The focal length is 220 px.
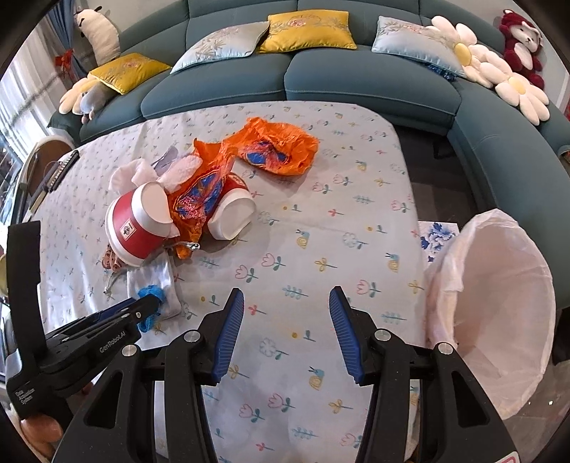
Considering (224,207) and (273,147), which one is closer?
(224,207)

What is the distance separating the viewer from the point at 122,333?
107 millimetres

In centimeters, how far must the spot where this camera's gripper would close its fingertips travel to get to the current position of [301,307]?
7.4

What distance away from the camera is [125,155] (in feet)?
1.215

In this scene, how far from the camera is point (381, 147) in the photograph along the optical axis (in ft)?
0.951

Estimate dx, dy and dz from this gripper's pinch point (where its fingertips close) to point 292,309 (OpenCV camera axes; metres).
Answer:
(0.004, 0.028, 0.069)

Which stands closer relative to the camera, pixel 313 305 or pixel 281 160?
pixel 313 305

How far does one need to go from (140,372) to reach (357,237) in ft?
0.715

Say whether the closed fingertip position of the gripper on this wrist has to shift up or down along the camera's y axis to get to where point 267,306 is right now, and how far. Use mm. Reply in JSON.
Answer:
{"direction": "down", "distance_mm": 27}

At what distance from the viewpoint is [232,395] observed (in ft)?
0.529

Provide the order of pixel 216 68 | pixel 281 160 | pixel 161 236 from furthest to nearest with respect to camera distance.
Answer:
pixel 216 68 → pixel 281 160 → pixel 161 236

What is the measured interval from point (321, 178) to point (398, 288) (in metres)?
0.160

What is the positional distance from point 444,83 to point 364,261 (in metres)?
0.913

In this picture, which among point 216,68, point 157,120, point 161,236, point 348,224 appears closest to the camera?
point 161,236

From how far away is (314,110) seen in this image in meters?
0.354

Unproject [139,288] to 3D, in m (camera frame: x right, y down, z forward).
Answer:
(-0.175, 0.059, 0.217)

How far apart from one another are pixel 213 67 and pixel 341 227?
93.8cm

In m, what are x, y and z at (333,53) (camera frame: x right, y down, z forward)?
(0.188, -0.738, 0.628)

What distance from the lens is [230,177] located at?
23.7cm

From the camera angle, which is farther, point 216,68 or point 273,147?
point 216,68

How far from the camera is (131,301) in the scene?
18.1cm

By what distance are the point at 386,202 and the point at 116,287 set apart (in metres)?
0.359

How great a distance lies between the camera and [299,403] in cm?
15.4

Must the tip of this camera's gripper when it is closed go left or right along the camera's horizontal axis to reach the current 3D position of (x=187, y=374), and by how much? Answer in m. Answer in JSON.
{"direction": "left", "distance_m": 0.034}

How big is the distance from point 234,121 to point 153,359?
0.399 metres

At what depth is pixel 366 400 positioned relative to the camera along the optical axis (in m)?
0.147

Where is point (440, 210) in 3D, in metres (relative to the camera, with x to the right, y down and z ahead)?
(0.621, -0.118, 0.731)
